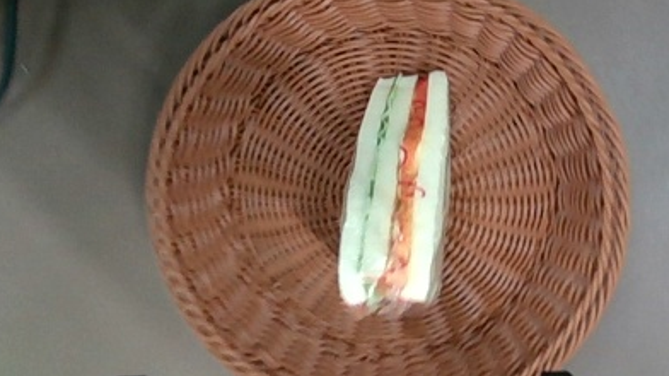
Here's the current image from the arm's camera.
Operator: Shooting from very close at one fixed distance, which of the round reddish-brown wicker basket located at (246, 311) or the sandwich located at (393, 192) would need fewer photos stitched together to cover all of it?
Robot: The sandwich
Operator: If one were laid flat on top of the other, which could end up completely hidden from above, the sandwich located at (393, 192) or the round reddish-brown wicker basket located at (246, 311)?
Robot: The sandwich
